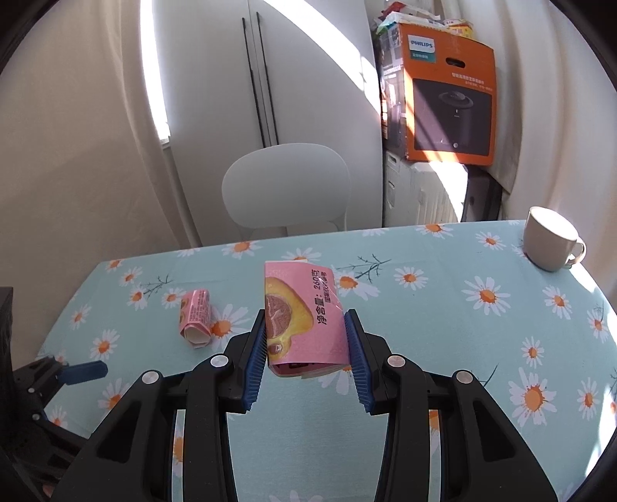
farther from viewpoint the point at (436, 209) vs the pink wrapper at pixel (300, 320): the point at (436, 209)
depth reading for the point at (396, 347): 7.5 inches
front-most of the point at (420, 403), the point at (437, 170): the point at (420, 403)
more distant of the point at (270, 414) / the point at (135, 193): the point at (135, 193)
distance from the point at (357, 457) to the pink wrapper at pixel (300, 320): 4.7 inches
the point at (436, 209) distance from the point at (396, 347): 31.5 inches
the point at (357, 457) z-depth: 4.8 inches
